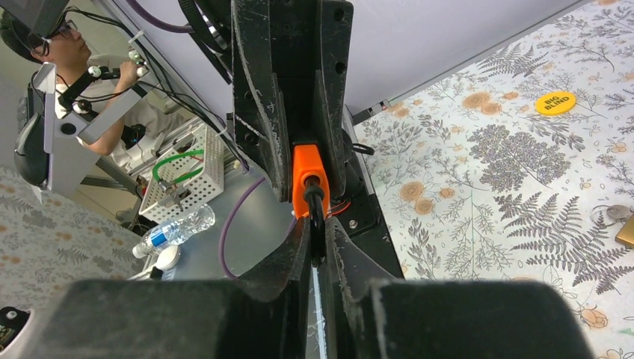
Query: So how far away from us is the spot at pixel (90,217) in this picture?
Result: I'd say 81.9 in.
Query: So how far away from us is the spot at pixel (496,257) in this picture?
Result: I'd say 14.9 in.
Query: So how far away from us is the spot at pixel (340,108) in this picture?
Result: I'd say 7.8 in.
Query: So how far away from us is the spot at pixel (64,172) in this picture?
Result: I'd say 84.0 in.
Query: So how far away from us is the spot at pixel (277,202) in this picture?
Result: I'd say 26.5 in.
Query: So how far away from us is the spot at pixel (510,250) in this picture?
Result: I'd say 14.8 in.
